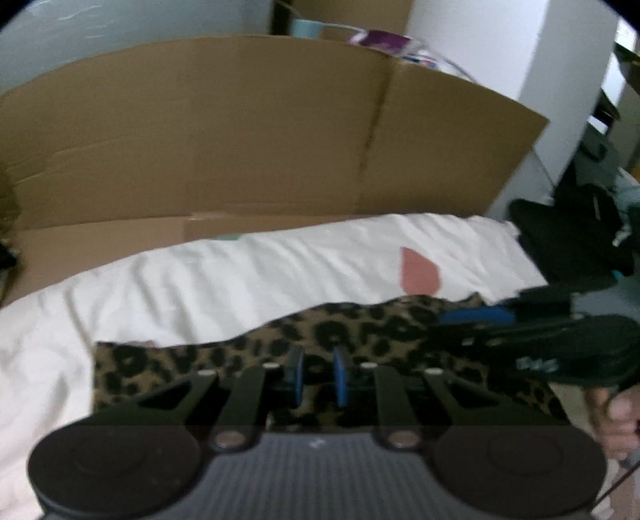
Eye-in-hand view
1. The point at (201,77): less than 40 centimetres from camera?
yes
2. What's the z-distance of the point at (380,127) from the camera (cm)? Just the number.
28.7
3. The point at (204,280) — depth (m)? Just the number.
0.254
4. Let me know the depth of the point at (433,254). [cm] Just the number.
32.5
